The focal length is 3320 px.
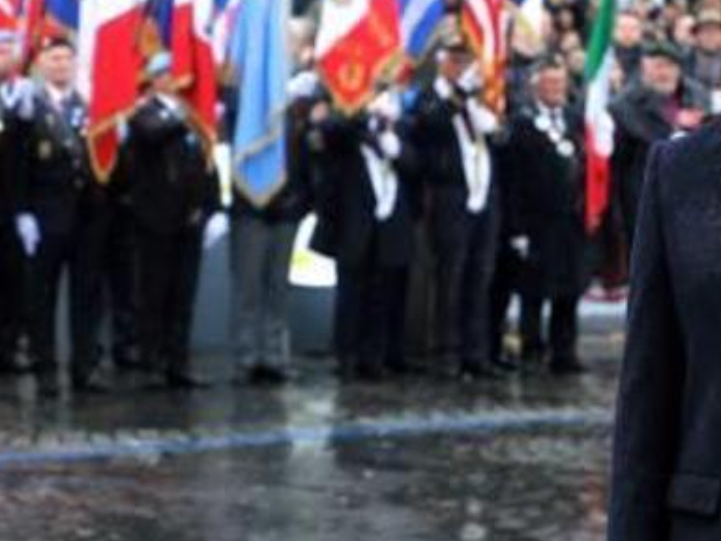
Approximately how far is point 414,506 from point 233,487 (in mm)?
850

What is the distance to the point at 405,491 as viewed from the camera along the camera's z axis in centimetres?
1308

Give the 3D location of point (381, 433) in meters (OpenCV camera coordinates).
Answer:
(0.09, 0.73, 14.94)

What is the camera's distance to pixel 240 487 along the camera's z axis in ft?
43.1

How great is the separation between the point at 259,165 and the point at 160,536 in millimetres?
5000

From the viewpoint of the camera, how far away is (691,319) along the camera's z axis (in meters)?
5.15

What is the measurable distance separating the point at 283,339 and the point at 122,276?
90 cm

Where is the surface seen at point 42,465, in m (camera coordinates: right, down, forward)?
(-1.33, 0.81, 13.89)

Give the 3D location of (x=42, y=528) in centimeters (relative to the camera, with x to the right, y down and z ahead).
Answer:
(-116, 94, 1216)

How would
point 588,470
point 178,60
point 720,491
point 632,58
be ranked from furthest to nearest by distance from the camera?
point 632,58
point 178,60
point 588,470
point 720,491

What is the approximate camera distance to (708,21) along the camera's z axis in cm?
2142

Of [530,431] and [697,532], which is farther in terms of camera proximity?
[530,431]

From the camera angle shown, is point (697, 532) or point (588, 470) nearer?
point (697, 532)

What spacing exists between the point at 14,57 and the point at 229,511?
15.6 ft

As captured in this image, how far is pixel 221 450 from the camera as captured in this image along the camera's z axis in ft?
47.0

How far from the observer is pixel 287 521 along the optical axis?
40.3 ft

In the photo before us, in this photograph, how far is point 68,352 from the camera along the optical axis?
17.4 meters

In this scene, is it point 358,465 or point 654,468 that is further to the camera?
point 358,465

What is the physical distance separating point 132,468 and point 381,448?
123cm

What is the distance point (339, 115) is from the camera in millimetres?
16819

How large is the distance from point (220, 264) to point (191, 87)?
1470 mm

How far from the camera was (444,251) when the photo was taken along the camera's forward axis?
17184 mm

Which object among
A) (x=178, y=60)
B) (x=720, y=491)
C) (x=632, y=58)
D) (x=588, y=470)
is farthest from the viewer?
(x=632, y=58)
